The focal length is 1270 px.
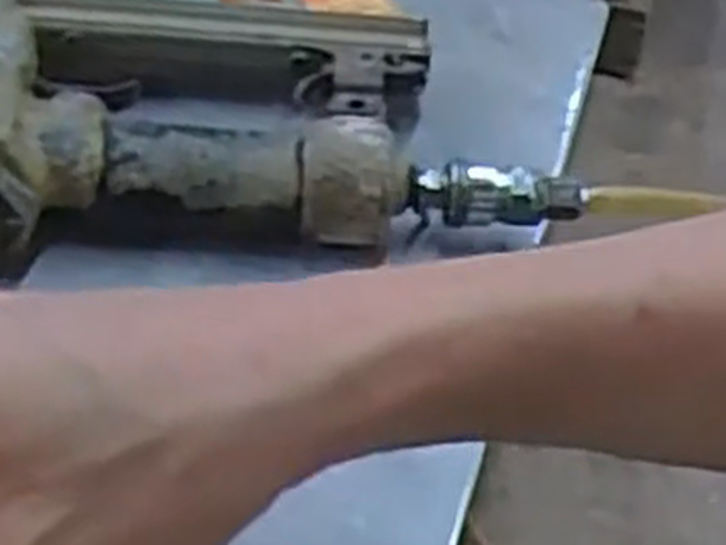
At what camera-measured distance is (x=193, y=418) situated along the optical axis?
243 millimetres

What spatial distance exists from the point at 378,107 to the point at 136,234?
0.099 m

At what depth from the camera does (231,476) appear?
250 mm

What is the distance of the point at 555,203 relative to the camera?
0.441 meters

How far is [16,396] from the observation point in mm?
245

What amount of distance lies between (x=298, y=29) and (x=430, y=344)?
0.843ft

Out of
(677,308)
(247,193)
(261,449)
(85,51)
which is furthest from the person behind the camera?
(85,51)

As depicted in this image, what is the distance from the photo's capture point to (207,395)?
0.799 feet

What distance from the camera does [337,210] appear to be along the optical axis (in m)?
0.423

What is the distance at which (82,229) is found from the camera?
44.1 cm

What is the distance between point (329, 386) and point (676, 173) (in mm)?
1414

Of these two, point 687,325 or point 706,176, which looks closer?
point 687,325

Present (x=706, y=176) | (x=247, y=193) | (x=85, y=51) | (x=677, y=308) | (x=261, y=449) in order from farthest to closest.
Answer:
(x=706, y=176) > (x=85, y=51) > (x=247, y=193) > (x=677, y=308) > (x=261, y=449)

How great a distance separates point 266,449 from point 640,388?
0.284 feet

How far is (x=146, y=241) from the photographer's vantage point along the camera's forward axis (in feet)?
1.451

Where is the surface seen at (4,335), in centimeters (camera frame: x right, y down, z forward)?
(-7.1, 1.3, 25.3)

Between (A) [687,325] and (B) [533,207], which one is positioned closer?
(A) [687,325]

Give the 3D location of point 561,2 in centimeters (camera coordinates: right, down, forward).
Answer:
(9.0, -12.2, 57.6)

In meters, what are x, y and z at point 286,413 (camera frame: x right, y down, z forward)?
(-0.015, 0.028, 0.249)

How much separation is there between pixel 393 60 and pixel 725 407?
0.233 m

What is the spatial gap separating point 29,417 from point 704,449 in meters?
0.155

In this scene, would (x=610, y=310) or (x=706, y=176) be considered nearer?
(x=610, y=310)

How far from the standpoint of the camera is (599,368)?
0.276m
